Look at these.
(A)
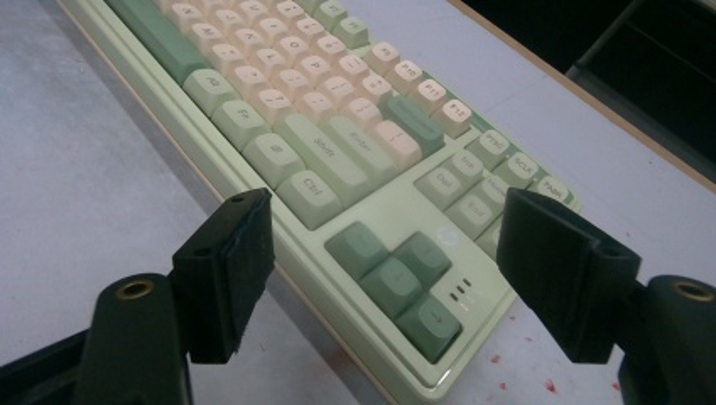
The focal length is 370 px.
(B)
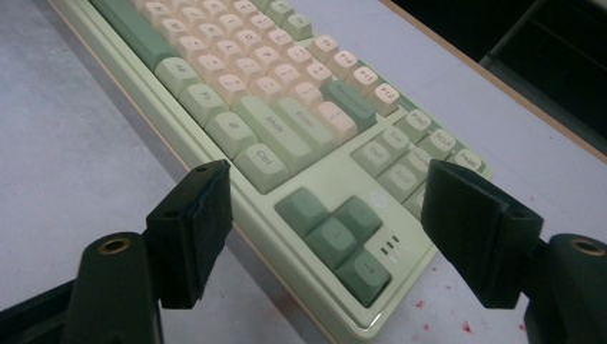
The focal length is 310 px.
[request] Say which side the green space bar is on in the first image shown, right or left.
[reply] left
